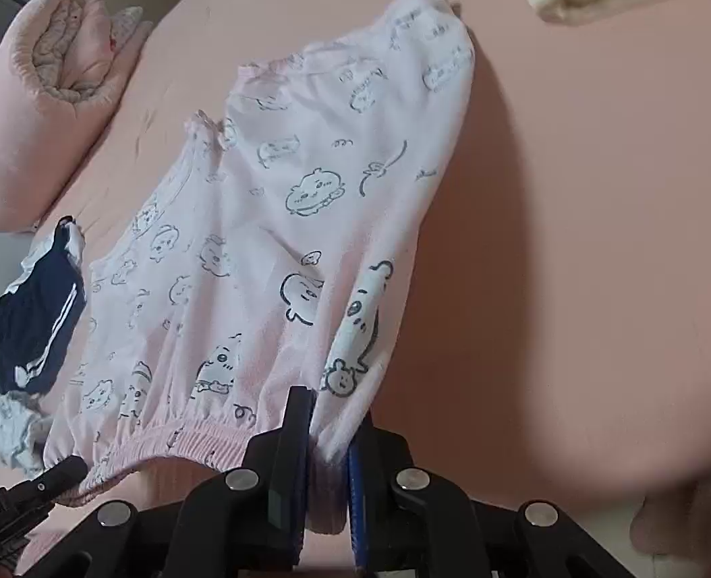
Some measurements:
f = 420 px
<question>Where in the image can you see the rolled pink quilt?</question>
<answer>x=40, y=92</answer>
<question>Would you say point x=539, y=169 lies more than 10 centimeters from where the camera is?</question>
<answer>yes</answer>
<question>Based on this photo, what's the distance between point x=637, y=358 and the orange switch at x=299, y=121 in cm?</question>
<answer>not found</answer>
<question>Which is closer: point x=507, y=237, point x=508, y=489?</question>
<answer>point x=508, y=489</answer>
